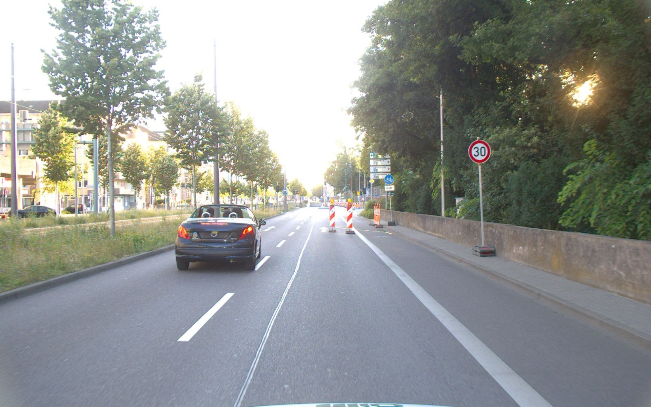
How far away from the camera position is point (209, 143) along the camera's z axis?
25.2 metres

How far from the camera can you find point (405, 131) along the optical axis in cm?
2873

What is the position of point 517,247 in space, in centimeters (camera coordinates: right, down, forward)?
(437, 105, 1281)

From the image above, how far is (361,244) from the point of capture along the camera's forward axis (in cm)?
1936

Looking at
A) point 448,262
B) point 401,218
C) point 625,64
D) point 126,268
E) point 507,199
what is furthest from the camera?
point 401,218

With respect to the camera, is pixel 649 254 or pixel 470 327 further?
pixel 649 254

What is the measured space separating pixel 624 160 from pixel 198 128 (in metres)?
19.5

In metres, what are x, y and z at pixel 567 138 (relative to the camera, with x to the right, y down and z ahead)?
(5.04, -1.25, 11.67)

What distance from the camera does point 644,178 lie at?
9.07 meters

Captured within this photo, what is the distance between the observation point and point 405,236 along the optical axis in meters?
24.1

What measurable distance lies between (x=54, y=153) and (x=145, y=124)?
21.4m

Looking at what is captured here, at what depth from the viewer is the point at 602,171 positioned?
9856 mm

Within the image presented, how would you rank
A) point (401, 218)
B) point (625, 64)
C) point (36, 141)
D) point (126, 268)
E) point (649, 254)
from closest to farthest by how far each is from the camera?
point (649, 254)
point (625, 64)
point (126, 268)
point (401, 218)
point (36, 141)

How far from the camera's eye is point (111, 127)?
15.8 meters

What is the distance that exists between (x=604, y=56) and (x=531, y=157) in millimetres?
6607

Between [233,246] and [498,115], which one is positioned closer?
[233,246]

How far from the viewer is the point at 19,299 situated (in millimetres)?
8077

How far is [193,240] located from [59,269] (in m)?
2.46

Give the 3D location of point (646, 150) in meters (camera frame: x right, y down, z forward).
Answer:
(5.39, -0.81, 9.35)

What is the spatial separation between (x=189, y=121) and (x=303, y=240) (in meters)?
8.49

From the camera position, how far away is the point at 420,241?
66.2 ft

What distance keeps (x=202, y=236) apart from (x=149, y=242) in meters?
5.21
